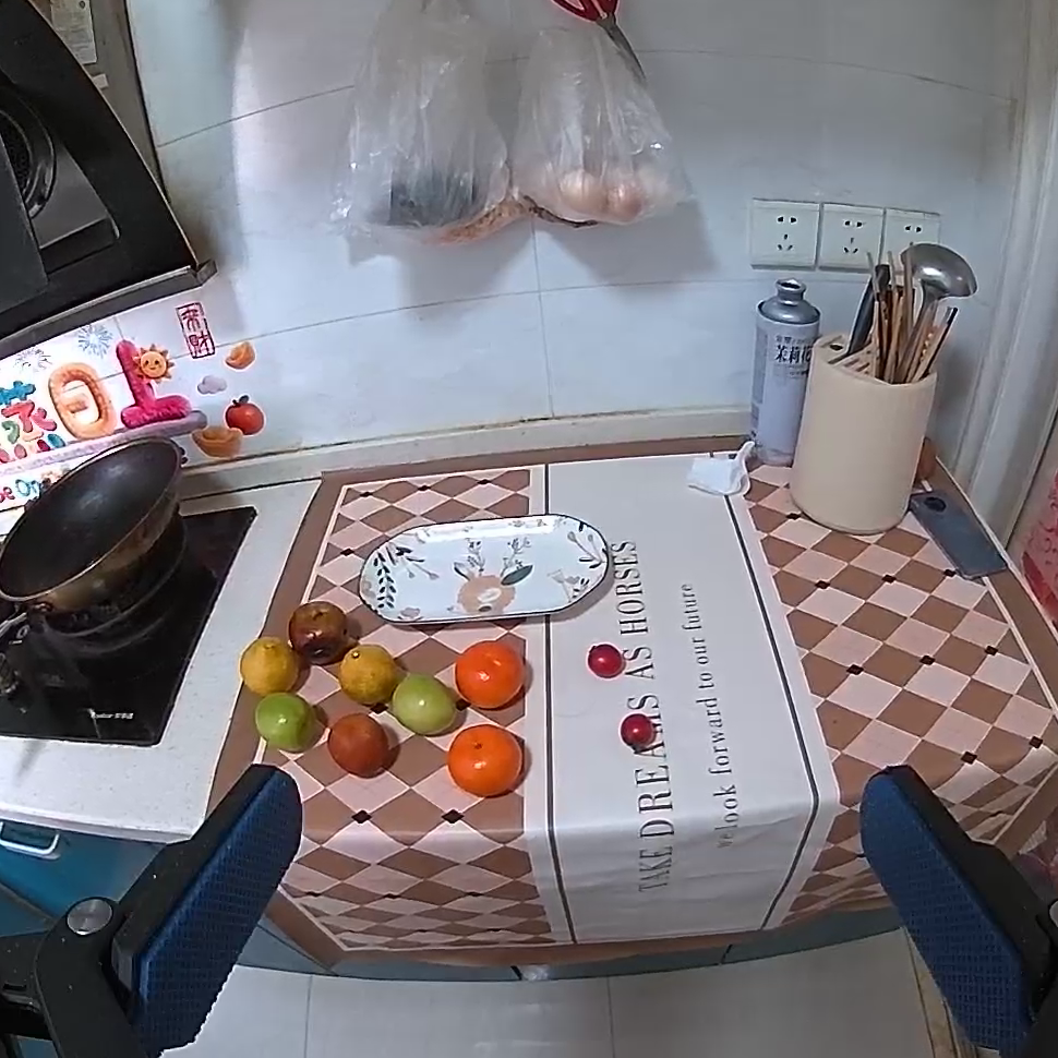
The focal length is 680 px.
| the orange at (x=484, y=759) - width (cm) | 7 |
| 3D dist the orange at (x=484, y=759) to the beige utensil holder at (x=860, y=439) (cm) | 52 |
